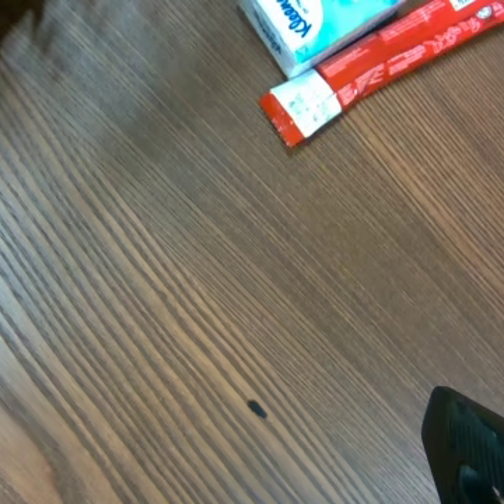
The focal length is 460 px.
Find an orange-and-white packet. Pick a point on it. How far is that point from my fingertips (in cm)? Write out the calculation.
Where the fingertips would meet: at (193, 413), depth ≈ 9.5 cm
Orange-and-white packet: at (304, 102), depth ≈ 24.1 cm
Ahead = object depth − fingertip depth = 24.1 − 9.5 = 14.6 cm
Right of the fingertips ≈ 5.7 cm
Down from the fingertips ≈ -11.4 cm
Total distance = √(ahead² + right² + down²) = √(14.6² + 5.7² + (-11.4)²) = 19.4 cm
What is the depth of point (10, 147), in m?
0.246
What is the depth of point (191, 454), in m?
0.251
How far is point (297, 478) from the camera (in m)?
0.253
